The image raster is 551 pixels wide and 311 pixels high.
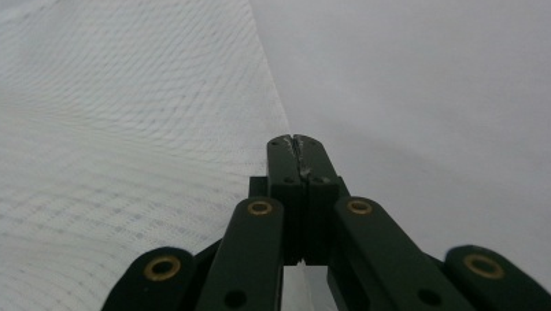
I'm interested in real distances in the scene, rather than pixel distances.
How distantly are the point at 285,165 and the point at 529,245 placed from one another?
11.2 centimetres

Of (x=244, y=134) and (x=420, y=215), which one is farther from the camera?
(x=244, y=134)

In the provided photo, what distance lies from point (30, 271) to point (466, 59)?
10.16 inches

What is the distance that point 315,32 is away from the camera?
7.24 inches

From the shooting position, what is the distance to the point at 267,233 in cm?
6.6

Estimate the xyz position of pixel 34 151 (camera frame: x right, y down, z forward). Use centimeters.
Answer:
(-15.4, -0.3, 18.9)

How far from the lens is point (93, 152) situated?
0.185 m

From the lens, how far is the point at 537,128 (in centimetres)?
13.7

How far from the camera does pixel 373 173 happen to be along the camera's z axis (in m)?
0.149

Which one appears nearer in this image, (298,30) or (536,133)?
(536,133)

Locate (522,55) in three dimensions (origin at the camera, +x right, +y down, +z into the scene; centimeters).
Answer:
(12.6, -5.1, 15.0)

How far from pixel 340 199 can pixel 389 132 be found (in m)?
0.089

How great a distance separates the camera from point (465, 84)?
0.500 ft

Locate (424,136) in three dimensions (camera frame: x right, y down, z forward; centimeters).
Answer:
(7.4, -1.0, 14.9)

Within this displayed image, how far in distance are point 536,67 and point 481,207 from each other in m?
0.078

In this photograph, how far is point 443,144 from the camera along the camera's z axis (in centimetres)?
14.5

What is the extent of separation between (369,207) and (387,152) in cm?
8.3

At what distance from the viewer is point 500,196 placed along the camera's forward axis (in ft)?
0.431

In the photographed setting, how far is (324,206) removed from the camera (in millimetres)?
81

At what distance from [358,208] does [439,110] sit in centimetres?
10.4
